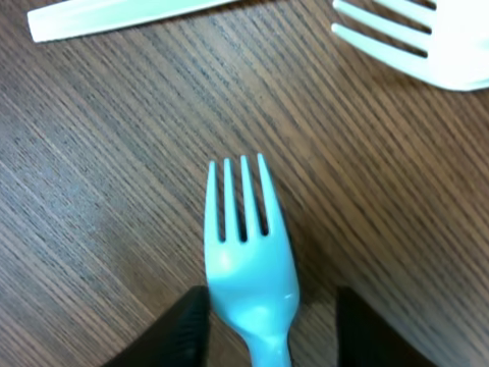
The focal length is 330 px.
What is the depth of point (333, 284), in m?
0.103
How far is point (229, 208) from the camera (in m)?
0.100
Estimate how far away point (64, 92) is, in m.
0.101
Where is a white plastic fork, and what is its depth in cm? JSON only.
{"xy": [250, 264], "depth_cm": 9.5}
